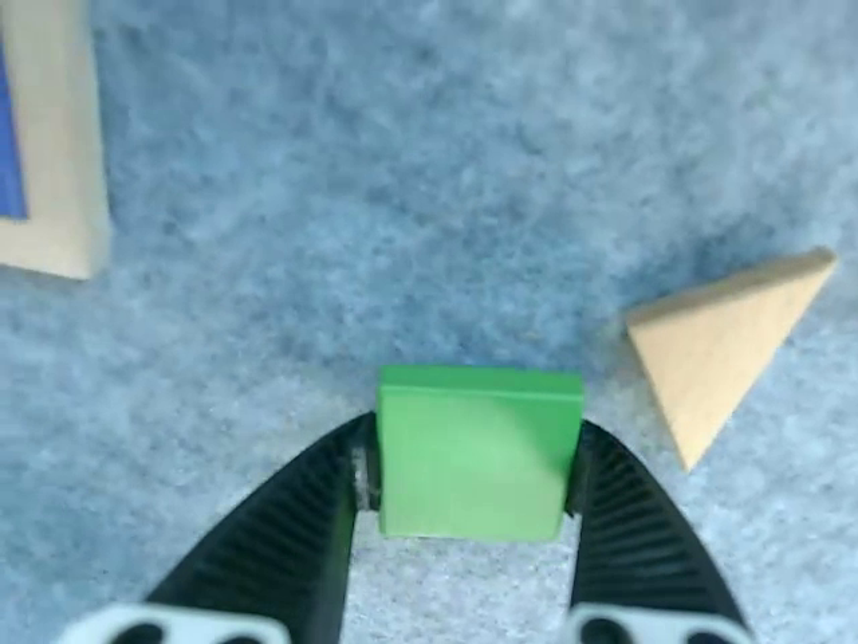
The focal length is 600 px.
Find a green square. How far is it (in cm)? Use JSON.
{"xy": [469, 430], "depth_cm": 10.7}
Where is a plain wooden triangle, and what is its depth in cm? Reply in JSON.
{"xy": [717, 354], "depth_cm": 10.9}
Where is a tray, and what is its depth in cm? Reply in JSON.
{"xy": [54, 201], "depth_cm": 10.5}
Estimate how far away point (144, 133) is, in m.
0.10
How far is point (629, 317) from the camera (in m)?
0.11
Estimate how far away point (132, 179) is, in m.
0.11
